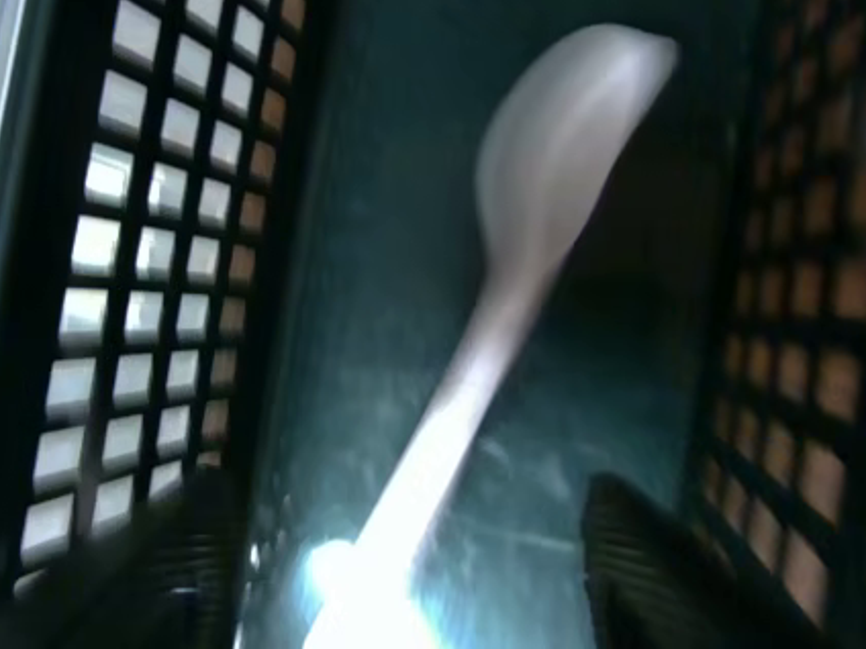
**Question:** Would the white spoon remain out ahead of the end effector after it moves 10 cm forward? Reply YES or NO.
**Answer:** NO

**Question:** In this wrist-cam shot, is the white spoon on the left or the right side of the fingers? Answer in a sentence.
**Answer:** Horizontally, the white spoon is offset from the gripper to the right.

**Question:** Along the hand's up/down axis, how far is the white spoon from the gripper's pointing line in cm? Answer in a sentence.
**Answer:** In the gripper's frame, the white spoon sits relative to its pointing line, up or down, at 4.4 cm up.

